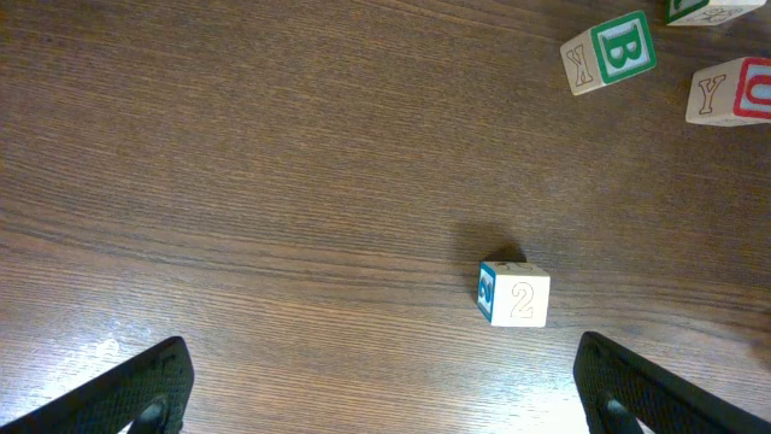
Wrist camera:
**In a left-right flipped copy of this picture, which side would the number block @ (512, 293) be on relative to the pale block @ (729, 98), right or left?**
Right.

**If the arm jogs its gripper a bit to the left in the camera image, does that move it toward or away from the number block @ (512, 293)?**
Away from.

